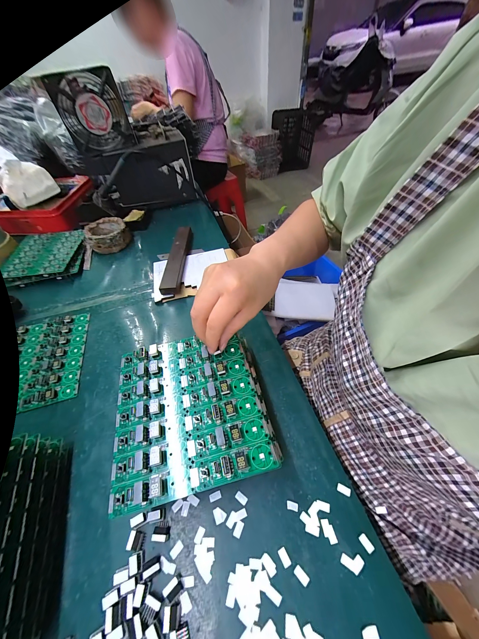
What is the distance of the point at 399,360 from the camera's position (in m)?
0.170

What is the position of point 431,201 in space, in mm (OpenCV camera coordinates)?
(143, -88, 169)

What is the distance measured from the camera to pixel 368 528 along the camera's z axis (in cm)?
20.0

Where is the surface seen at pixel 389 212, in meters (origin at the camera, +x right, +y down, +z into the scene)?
(0.126, -0.089, 0.189)

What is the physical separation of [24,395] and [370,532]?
416mm

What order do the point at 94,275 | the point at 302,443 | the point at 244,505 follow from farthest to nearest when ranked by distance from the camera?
the point at 94,275 > the point at 302,443 > the point at 244,505

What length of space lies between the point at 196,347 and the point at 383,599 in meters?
0.260

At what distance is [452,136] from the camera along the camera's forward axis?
152 millimetres

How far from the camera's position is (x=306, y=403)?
0.271 meters

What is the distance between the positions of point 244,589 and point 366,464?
17.7cm

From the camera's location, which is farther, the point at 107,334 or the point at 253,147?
the point at 253,147

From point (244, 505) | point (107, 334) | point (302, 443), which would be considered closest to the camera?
point (244, 505)

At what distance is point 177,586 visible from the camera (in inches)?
7.18

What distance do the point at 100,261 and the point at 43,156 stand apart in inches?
17.98

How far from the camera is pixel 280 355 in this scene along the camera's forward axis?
0.315 metres

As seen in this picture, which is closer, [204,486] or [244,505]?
[204,486]

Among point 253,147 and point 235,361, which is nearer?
point 235,361

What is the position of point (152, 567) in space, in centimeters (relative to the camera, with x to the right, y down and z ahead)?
(-7.3, 20.6, 18.9)

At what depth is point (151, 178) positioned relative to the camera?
0.543m

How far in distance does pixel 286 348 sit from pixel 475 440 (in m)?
0.337

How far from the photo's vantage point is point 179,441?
204mm

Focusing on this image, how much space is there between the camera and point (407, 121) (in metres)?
0.168

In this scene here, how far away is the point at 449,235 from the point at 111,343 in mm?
400
